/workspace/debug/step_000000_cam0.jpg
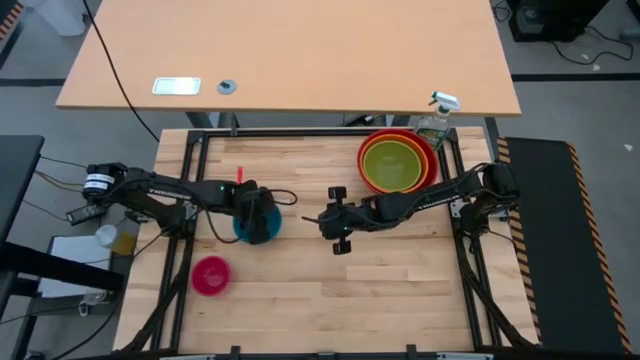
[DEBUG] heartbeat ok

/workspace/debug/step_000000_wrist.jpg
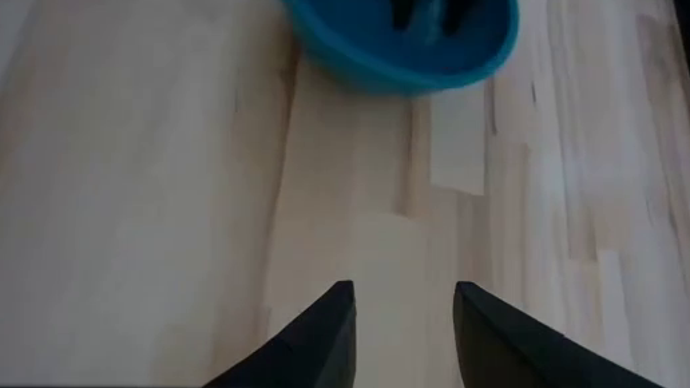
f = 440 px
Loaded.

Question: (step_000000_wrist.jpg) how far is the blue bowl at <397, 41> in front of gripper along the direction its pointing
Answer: 20.6 centimeters

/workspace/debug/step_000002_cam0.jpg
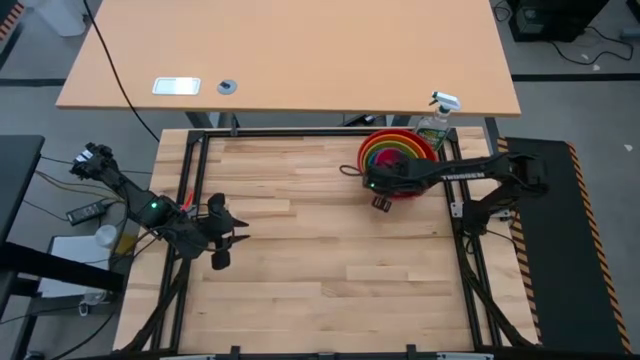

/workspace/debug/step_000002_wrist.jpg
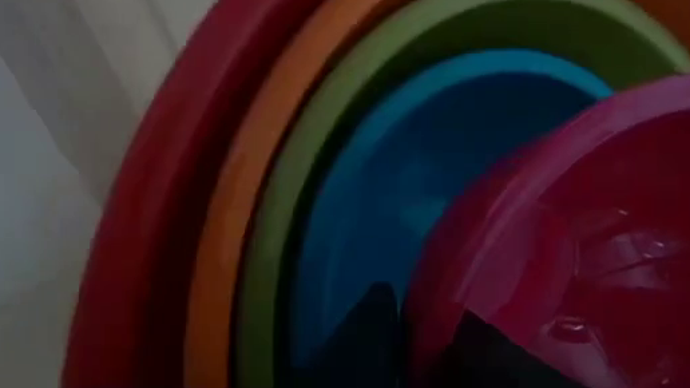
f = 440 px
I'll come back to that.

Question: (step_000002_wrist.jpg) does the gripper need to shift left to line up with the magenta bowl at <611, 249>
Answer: no

